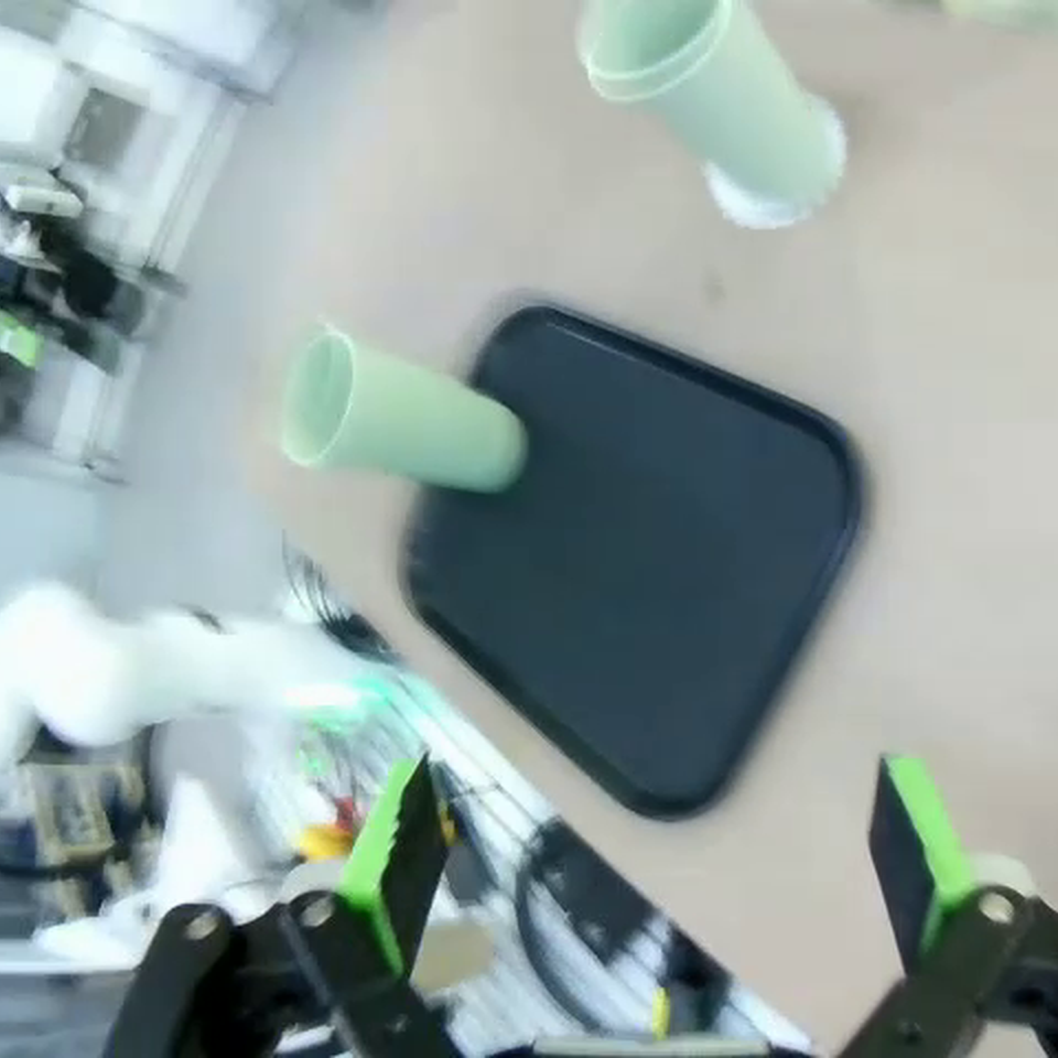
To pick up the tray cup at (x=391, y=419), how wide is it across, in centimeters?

About 7.3 cm.

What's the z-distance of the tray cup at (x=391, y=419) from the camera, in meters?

About 0.473 m.

